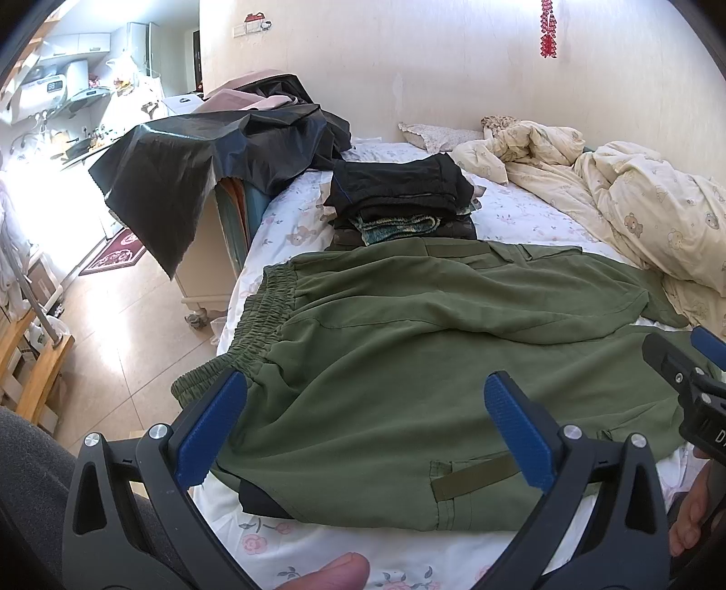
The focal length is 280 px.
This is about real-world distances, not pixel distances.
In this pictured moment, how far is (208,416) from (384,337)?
246 mm

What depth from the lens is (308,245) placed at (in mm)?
520

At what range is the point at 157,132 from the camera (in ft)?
1.266

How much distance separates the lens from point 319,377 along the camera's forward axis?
0.273 meters

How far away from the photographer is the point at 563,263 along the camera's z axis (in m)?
0.462

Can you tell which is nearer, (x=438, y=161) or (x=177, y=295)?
(x=438, y=161)

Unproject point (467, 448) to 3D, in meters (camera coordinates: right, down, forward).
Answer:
(0.098, 0.144, 0.222)

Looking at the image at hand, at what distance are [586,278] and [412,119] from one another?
1374 mm

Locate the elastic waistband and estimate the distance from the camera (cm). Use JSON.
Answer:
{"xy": [254, 326], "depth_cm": 32.1}

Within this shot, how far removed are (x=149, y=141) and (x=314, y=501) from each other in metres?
0.667

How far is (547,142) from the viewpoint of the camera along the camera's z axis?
0.802 metres

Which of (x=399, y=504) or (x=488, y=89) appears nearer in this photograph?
(x=399, y=504)

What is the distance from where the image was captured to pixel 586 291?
1.342ft

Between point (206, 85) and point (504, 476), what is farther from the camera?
point (206, 85)

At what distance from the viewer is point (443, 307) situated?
0.346m

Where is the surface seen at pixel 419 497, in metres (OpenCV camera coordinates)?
(0.047, 0.168, 0.186)

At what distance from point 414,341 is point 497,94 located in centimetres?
181.8

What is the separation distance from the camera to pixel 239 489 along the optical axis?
0.176 meters
